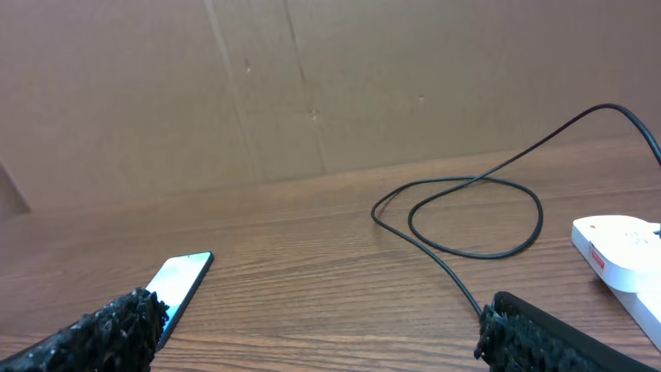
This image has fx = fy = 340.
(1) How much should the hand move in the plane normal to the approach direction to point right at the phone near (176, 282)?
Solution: left by 195 mm, then down by 219 mm
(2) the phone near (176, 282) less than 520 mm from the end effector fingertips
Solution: yes
